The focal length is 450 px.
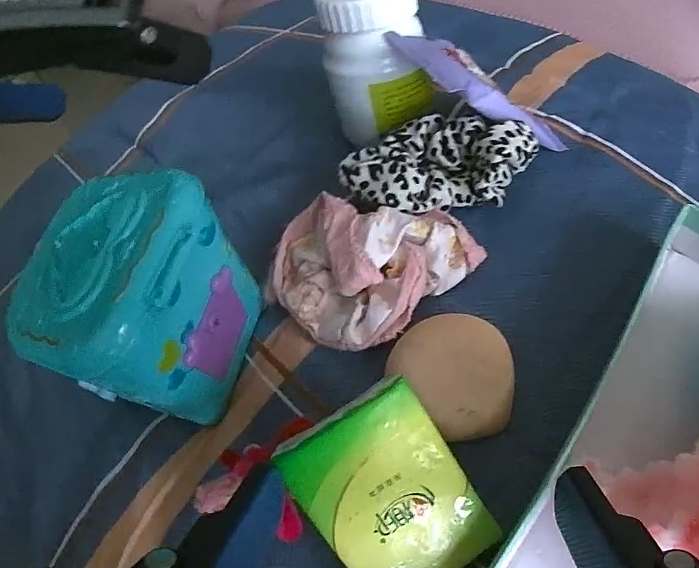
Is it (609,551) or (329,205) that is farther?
(329,205)

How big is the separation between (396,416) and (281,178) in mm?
172

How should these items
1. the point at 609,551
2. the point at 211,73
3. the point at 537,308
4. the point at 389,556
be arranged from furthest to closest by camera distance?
1. the point at 211,73
2. the point at 537,308
3. the point at 389,556
4. the point at 609,551

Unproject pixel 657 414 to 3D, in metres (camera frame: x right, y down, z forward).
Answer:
(0.117, 0.047, 0.137)

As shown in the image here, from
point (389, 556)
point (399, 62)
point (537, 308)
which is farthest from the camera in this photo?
point (399, 62)

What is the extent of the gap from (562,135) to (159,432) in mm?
262

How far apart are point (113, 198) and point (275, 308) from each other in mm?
91

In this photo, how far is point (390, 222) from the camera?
179mm

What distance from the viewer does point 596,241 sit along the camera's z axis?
7.37 inches

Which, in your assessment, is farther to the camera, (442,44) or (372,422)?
(442,44)

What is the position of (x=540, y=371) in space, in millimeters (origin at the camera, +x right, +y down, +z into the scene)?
(74, 33, 160)

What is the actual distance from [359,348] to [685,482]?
12.6 cm

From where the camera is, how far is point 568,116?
0.779ft

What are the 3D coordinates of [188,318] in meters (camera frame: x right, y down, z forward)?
(-0.055, 0.010, 0.145)

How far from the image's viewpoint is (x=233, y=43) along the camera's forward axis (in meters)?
0.374

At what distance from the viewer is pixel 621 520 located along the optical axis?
0.070 m

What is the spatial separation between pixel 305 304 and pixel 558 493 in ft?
0.398

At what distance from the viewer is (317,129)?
27.3 centimetres

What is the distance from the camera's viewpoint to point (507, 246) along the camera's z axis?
195mm

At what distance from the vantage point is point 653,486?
105 mm

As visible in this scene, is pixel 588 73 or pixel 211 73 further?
pixel 211 73

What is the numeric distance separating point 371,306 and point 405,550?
0.292 feet

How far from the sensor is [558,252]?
18.8 cm
